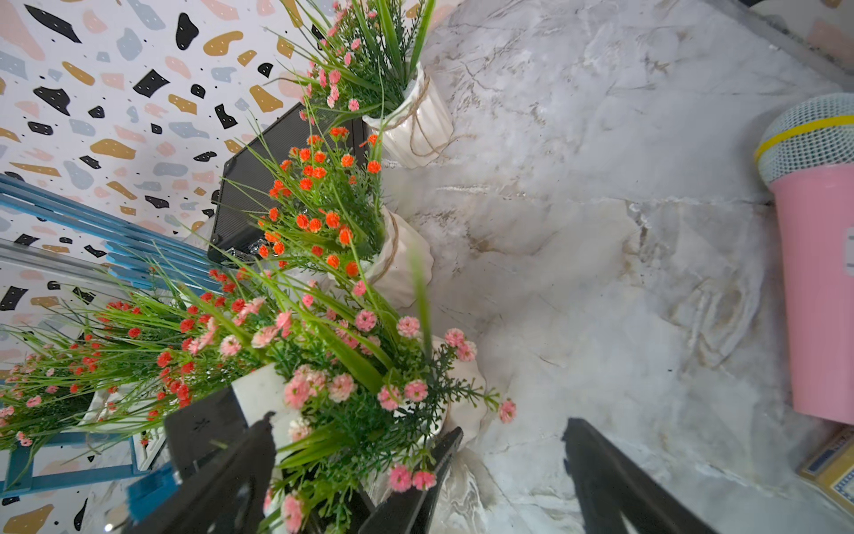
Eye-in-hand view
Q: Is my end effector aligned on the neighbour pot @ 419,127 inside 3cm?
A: no
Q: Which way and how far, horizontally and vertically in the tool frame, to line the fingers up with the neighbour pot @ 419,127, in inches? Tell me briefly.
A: Shift 0.2in left and 2.6in up.
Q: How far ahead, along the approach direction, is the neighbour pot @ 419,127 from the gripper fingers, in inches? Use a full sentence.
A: The gripper's remaining advance to be level with the neighbour pot @ 419,127 is 12.2in.
